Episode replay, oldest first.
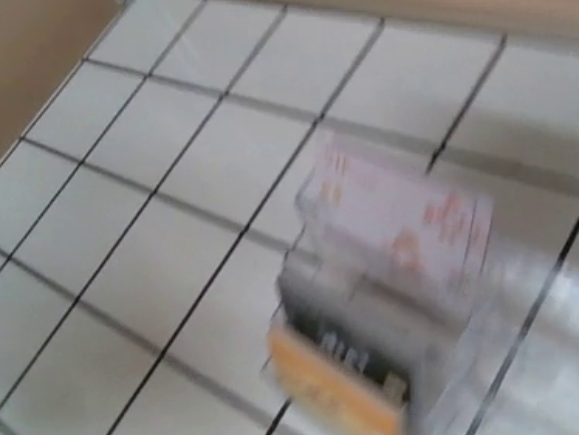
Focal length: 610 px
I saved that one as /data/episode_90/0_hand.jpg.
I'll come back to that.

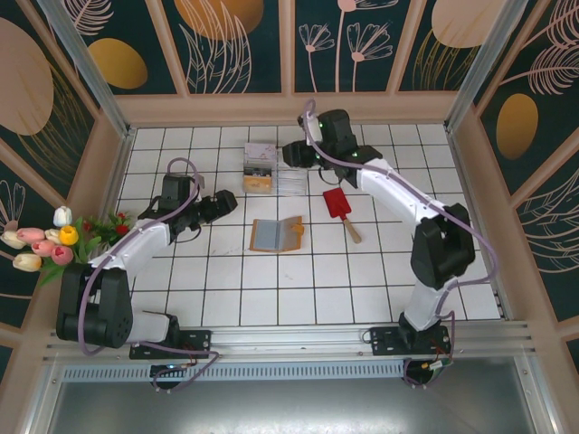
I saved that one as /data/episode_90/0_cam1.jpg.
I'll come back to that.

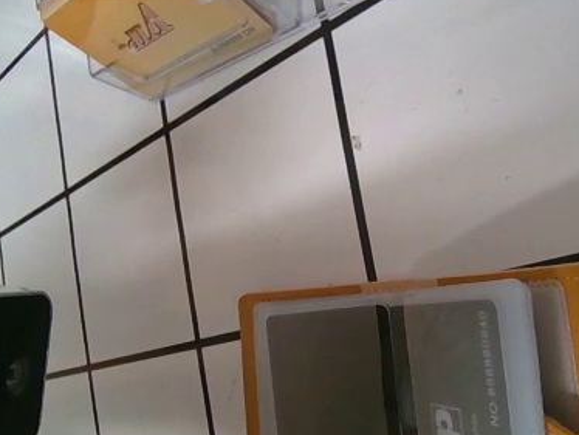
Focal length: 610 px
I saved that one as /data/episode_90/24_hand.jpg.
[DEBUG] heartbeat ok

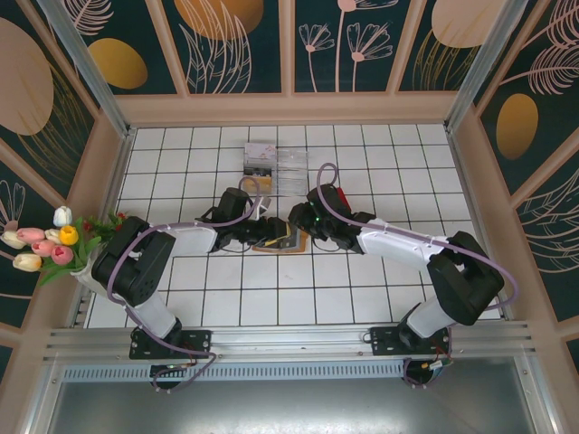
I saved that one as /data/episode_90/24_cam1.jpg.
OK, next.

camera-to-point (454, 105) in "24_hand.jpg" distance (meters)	0.19
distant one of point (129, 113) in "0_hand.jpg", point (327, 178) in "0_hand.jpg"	point (129, 113) in "0_hand.jpg"
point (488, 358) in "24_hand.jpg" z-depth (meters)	0.16
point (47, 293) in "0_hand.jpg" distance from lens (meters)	0.48
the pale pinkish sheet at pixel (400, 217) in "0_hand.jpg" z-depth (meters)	0.26
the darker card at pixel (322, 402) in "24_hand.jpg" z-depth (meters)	0.20
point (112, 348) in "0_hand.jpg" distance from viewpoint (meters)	0.42
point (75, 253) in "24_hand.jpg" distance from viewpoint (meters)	0.35
